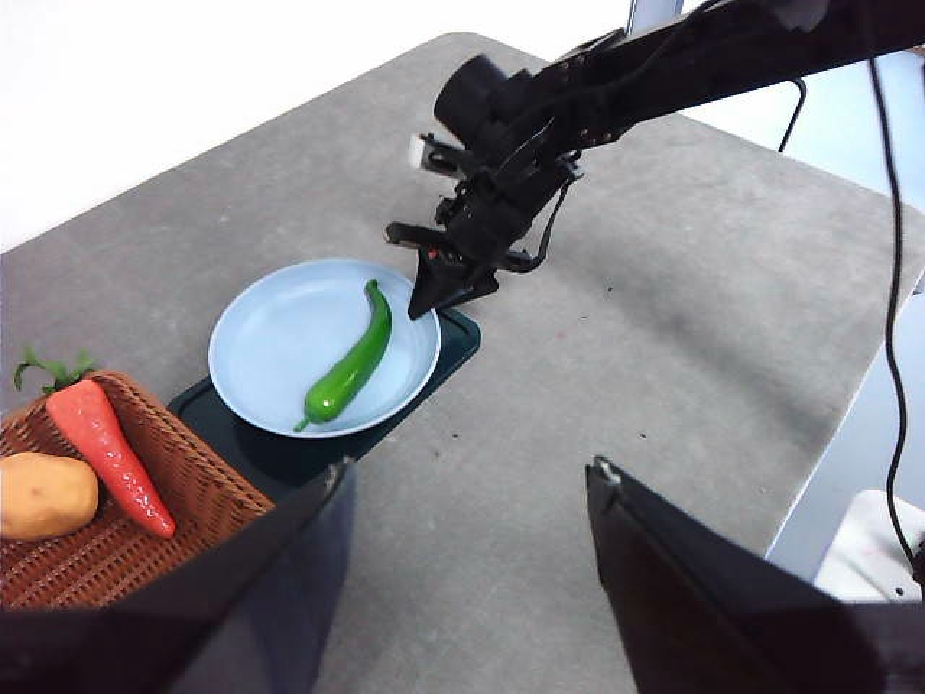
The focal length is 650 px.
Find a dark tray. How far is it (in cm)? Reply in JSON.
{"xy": [278, 463], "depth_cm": 54.4}
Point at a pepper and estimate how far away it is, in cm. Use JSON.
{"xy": [338, 386], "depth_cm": 56.6}
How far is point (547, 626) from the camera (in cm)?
46.7
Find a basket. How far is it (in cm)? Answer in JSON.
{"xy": [91, 567], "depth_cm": 47.3}
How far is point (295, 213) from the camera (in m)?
0.767
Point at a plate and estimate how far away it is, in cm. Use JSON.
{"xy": [291, 326], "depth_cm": 63.9}
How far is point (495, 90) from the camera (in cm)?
47.5
